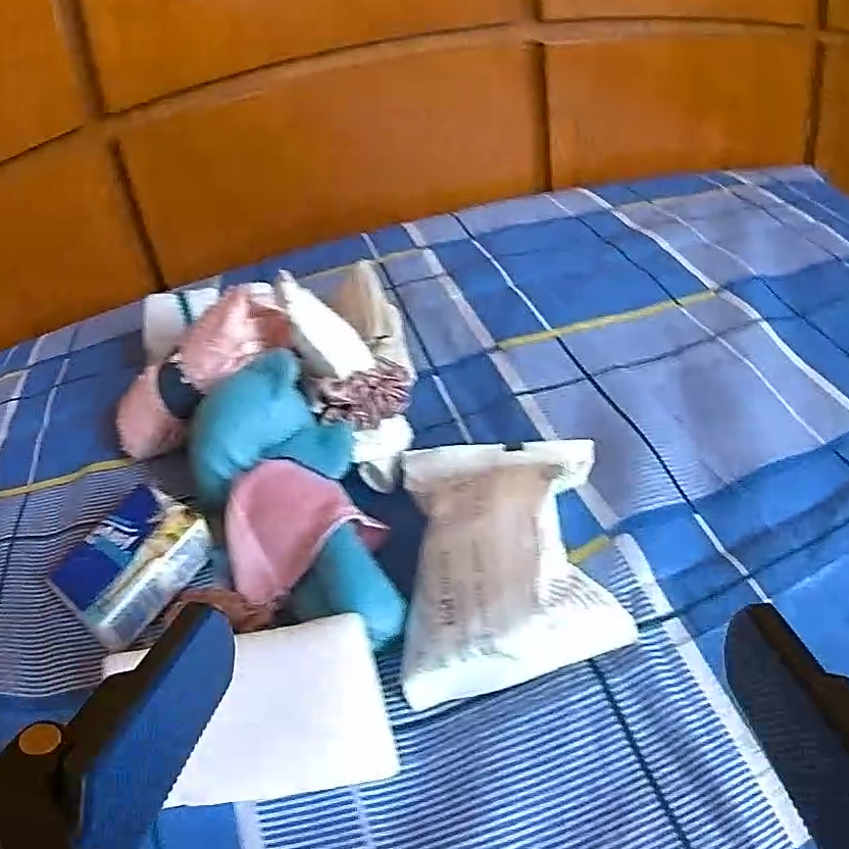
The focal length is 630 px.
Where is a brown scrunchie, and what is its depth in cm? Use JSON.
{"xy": [375, 395], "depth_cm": 28.8}
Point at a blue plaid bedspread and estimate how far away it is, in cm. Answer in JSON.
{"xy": [822, 417], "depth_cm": 31.5}
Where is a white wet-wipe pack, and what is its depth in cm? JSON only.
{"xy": [504, 611], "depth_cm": 21.3}
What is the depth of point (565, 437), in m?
0.32
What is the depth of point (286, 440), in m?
0.27
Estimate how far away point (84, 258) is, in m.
0.47
